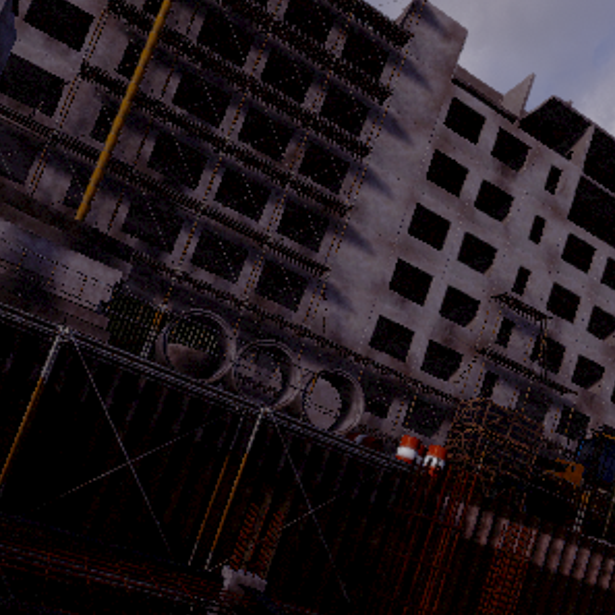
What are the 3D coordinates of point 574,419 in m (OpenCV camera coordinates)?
(21.04, 8.74, 50.15)

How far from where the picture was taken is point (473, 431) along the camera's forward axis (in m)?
17.9

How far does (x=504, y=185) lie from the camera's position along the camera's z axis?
158 ft

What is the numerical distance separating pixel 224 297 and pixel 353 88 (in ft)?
53.4

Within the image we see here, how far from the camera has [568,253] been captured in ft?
175

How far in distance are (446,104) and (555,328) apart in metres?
17.1

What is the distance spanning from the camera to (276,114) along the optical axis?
43.2 meters

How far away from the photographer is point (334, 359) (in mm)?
41647

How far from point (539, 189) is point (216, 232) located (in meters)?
24.5

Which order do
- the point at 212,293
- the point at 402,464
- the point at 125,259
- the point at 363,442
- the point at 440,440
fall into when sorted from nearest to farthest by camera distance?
the point at 402,464 < the point at 363,442 < the point at 125,259 < the point at 212,293 < the point at 440,440

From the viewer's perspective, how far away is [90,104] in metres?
39.6

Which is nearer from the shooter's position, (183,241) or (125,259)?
(125,259)

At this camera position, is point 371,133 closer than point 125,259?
No

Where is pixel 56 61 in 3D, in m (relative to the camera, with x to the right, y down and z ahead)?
(-13.05, -12.48, 39.37)

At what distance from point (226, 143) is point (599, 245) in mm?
28725

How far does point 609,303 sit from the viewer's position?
50014 millimetres

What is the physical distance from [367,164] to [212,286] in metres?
12.5

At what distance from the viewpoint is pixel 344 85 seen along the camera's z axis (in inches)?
1780

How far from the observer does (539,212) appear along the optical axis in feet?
161

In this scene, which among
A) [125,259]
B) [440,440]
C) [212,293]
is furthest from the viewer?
[440,440]

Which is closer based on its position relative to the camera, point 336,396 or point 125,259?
point 125,259

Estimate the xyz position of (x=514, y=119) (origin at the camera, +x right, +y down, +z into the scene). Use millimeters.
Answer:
(16333, -14159, 54845)

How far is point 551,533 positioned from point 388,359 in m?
25.9
